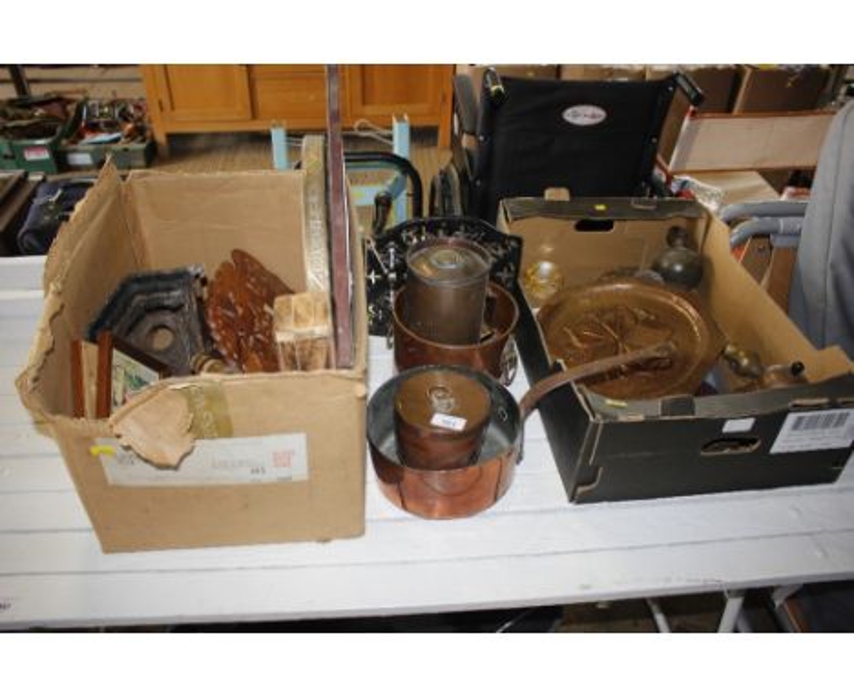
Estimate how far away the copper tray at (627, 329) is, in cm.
114.1
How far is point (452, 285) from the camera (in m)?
1.036
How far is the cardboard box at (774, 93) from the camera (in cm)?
259.2
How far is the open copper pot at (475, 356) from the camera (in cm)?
106.3
